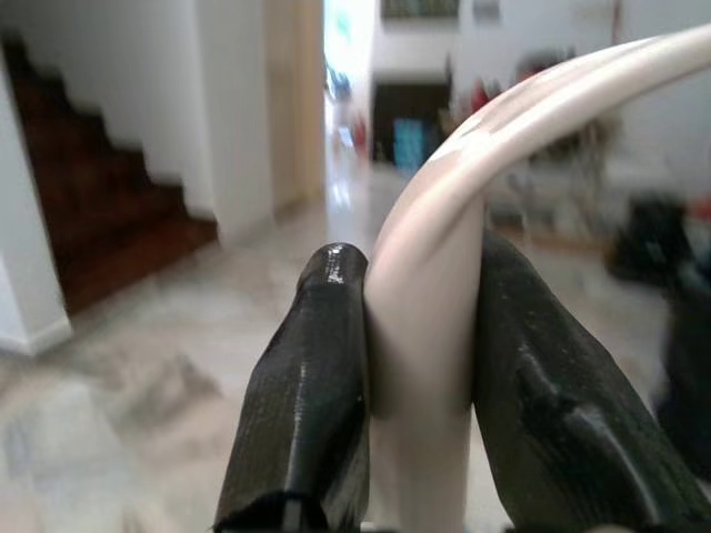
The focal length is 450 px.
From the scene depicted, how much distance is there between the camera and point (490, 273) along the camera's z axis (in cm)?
7.3

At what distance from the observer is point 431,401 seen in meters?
0.076

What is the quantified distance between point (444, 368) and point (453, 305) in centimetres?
1.1

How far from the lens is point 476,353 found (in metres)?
0.073

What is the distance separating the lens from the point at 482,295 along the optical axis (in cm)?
7.2

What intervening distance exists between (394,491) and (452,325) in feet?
0.131

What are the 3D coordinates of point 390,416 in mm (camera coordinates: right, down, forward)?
(6, 28, 78)

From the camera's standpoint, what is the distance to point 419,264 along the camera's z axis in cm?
6.6

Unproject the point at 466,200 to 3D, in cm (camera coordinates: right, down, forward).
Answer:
(1.5, -0.8, 6.3)

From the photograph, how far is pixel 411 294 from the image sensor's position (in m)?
0.068

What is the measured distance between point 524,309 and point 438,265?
0.014 m

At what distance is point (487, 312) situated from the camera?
6.9 centimetres

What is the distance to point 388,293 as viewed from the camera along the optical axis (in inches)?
2.69

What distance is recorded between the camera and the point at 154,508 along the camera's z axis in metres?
0.933

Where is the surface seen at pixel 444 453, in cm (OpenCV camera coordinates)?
(1.6, 3.6, 8.2)
